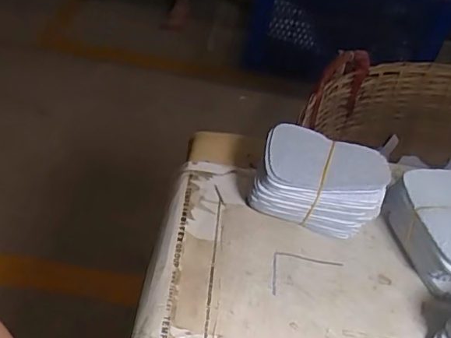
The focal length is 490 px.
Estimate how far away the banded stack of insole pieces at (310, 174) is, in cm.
43.6
